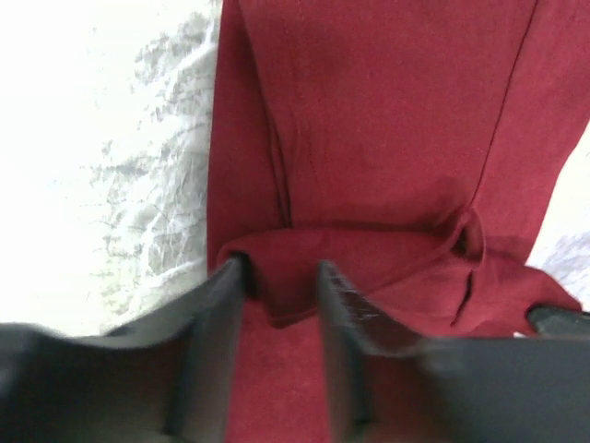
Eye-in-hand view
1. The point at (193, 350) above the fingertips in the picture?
no
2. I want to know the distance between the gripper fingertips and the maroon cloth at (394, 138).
approx. 86 mm
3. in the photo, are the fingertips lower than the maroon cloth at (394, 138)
yes
